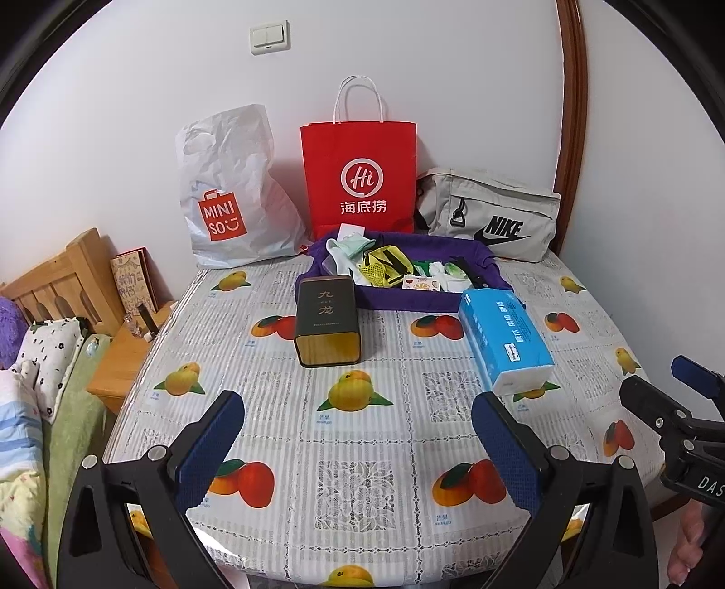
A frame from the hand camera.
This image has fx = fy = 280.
white Miniso bag (x, y): 231,195
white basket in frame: No.
red paper bag position in the image: 360,177
dark tea tin pixel: 326,320
grey Nike bag (x, y): 494,215
